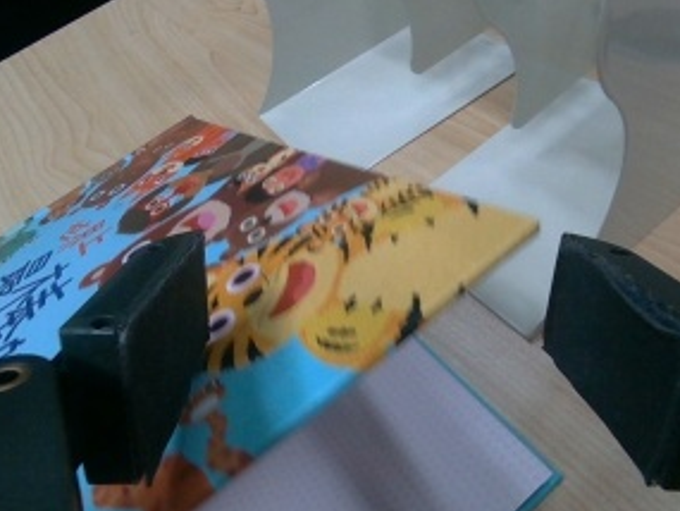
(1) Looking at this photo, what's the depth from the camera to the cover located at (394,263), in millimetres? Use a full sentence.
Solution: Along the camera's viewing axis, the cover located at (394,263) is 128 mm out.
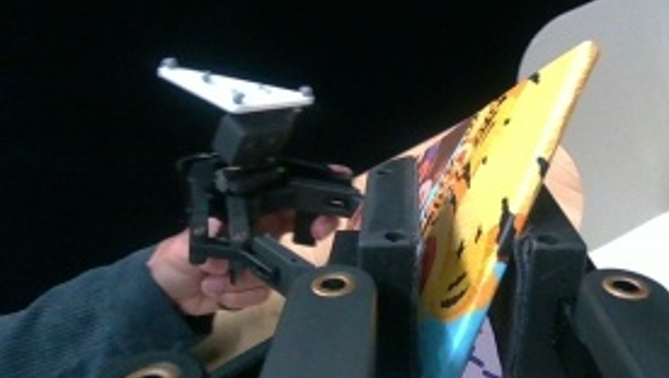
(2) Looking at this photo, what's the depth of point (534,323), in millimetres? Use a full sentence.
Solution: Along the camera's viewing axis, point (534,323) is 75 mm out.
